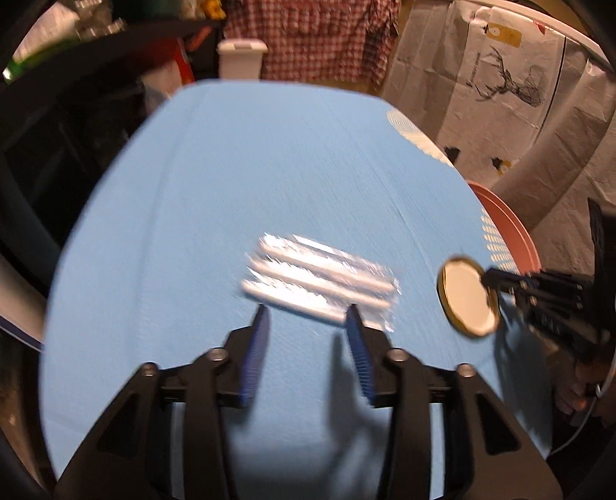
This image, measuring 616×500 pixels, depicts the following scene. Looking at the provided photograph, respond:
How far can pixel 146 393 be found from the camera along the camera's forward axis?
0.050 metres

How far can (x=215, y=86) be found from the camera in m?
0.343

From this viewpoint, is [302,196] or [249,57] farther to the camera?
[249,57]

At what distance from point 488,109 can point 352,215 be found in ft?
1.996

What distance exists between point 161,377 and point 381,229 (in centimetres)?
18.7

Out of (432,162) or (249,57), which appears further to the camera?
(249,57)

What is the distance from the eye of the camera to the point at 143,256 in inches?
5.34

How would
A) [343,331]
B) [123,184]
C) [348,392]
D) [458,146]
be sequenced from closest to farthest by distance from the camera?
1. [348,392]
2. [343,331]
3. [123,184]
4. [458,146]

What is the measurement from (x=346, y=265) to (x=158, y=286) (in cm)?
12.8

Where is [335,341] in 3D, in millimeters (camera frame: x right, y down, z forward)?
(16, 54, 133)

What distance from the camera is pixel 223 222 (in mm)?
167

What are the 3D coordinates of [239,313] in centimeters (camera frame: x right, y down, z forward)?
(-4.0, 3.7, 13.1)

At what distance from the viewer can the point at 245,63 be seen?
686 millimetres

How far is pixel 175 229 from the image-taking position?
0.154 meters

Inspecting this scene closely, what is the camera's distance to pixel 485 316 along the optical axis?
16.0 centimetres

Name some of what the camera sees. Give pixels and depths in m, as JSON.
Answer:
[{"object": "blue tablecloth", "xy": [269, 173], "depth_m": 0.209}, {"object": "white bin", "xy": [242, 57], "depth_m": 0.659}]

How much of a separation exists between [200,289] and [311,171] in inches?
6.00

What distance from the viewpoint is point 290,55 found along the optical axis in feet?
2.734
